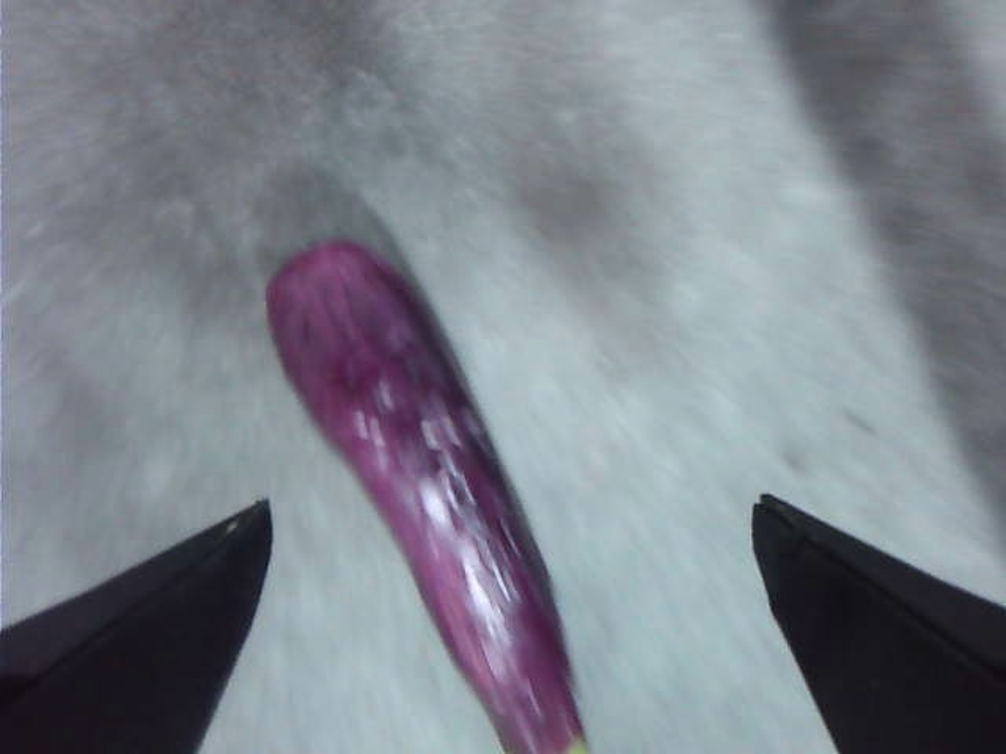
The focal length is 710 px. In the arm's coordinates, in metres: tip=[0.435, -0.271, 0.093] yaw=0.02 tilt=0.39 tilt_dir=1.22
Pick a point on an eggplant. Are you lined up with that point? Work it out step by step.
Eggplant: pixel (415, 487)
Going straight down, the gripper lands at: (486, 484)
Offset right in the image ≈ -0.018 m
Offset up in the image ≈ 0.000 m
Image right, in the arm's axes = (cos(yaw), sin(yaw)) = (cos(0.02), sin(0.02)) = (1.000, 0.020)
Image up, in the arm's axes = (-sin(yaw), cos(yaw)) = (-0.020, 1.000)
Move = offset right × image right + offset up × image up = -0.018 × (1.000, 0.020) + 0.000 × (-0.020, 1.000) = (-0.018, 0.000) m
Target = tip + move = (0.435, -0.271) + (-0.018, 0.000) = (0.417, -0.271) m
Distance to move = √((-0.018)² + 0.000²) = 0.018 m
Lined up (within 0.02 m)? 0.018 < 0.02, so yes
